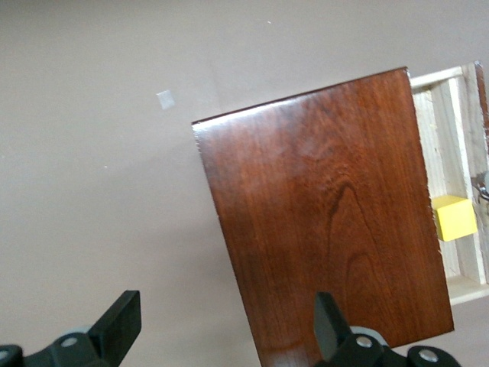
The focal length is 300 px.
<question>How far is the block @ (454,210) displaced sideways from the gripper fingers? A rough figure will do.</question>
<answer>Right 30 cm.</answer>
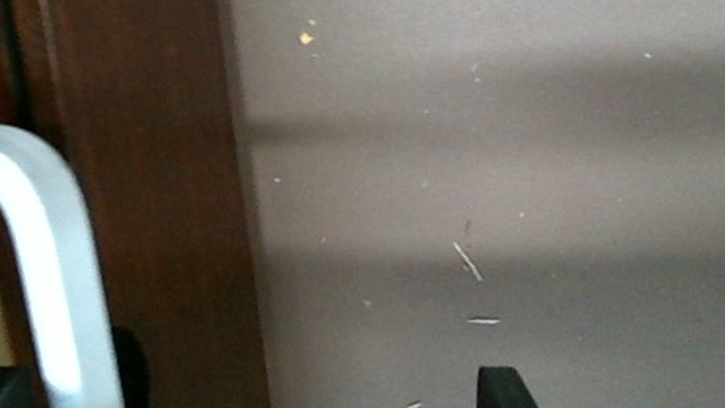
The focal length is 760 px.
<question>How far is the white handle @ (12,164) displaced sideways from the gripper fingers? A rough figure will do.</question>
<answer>Left 4 cm.</answer>
